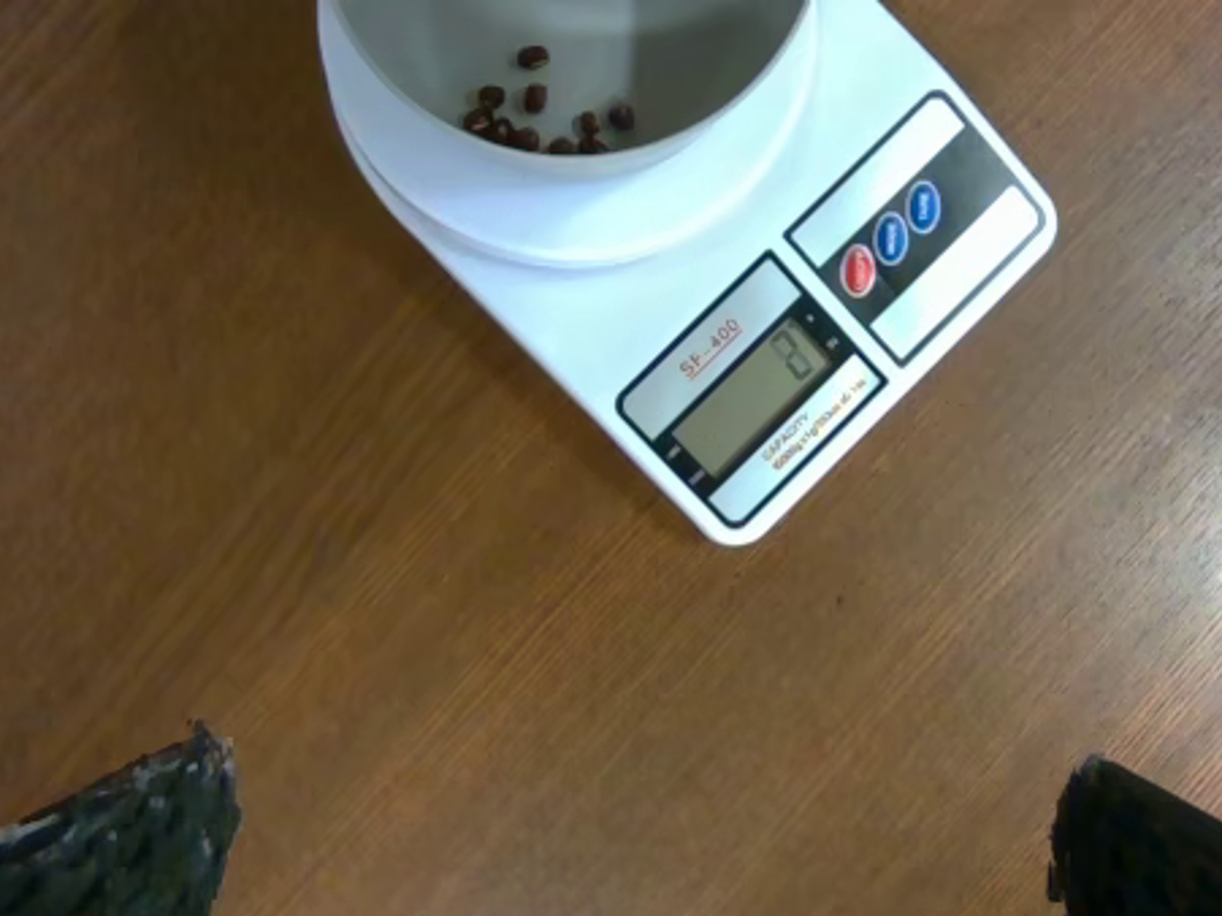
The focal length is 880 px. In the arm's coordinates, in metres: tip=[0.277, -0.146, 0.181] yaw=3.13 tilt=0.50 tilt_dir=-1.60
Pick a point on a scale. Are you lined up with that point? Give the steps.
Scale: pixel (741, 288)
Going straight down, the gripper lands at: (649, 616)
Gap right in the image ≈ 0.027 m
Gap up in the image ≈ 0.102 m
Image right, in the arm's axes = (cos(yaw), sin(yaw)) = (cos(3.13), sin(3.13)) = (-1.000, 0.012)
Image up, in the arm's axes = (-sin(yaw), cos(yaw)) = (-0.012, -1.000)
Move = gap right × image right + gap up × image up = 0.027 × (-1.000, 0.012) + 0.102 × (-0.012, -1.000) = (-0.028, -0.102) m
Target = tip + move = (0.277, -0.146) + (-0.028, -0.102) = (0.249, -0.248) m
Distance to move = √((-0.028)² + (-0.102)²) = 0.106 m
Lined up (within 0.02 m)? 0.106 ≥ 0.02, so no
